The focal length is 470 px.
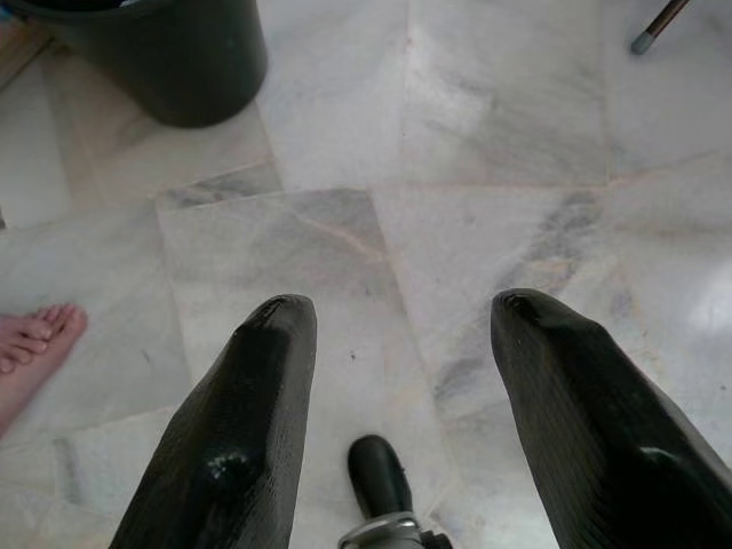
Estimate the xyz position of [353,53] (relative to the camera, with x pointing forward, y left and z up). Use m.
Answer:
(0.759, 0.027, 0.363)

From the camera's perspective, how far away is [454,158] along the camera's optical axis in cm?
71.7

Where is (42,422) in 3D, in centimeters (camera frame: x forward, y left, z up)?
(66.2, 47.1, -21.3)

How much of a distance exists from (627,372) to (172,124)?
82.9cm

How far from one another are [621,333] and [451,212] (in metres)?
0.301

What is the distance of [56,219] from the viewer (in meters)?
0.744

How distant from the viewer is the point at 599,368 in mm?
64

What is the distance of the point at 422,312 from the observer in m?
0.666

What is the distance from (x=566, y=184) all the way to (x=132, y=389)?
0.714m

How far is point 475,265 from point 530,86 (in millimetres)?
322

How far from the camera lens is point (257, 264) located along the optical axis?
0.688 metres

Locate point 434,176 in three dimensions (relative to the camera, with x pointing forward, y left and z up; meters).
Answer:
(0.710, -0.097, 0.149)

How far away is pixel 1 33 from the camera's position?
2.519 feet

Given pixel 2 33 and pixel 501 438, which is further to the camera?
pixel 2 33

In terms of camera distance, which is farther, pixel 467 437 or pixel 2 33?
pixel 2 33

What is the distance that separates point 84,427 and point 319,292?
0.387 m

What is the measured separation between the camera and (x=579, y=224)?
0.696m

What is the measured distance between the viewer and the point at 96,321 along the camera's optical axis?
2.253 ft

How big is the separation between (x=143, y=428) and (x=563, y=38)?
908 millimetres

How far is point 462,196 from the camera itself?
704 millimetres
